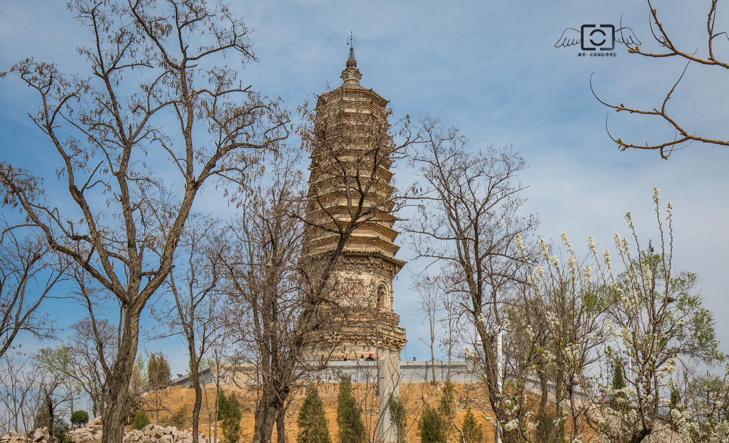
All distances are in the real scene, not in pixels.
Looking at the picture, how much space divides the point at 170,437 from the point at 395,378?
797cm

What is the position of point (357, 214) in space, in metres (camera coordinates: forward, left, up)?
(12.86, 0.13, 0.13)

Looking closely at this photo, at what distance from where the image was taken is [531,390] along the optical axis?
28234 millimetres

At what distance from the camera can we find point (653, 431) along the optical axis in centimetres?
901

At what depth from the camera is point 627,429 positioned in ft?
28.5

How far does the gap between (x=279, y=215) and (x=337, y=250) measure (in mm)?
2346

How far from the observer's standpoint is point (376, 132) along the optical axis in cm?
1320

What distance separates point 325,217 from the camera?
21.4 m

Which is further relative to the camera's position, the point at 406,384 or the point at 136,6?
the point at 406,384

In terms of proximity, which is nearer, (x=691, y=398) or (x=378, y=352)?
(x=691, y=398)

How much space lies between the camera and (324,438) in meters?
22.5

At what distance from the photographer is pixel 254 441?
2017 centimetres

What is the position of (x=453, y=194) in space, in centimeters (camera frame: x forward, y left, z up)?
(1559, -207, 62)

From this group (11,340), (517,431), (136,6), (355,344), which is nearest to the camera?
(517,431)

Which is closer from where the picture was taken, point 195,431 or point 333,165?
point 333,165

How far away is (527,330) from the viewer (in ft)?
41.7

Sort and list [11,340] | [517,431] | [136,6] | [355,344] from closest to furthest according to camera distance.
[517,431] → [136,6] → [11,340] → [355,344]

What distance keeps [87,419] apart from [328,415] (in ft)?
34.7

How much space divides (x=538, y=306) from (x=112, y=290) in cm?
874

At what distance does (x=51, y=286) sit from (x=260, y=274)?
8606 mm

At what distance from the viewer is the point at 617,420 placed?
28.2 ft

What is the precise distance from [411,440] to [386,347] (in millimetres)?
7629

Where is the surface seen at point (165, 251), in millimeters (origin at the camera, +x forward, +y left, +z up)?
(12414, 3671, -551)
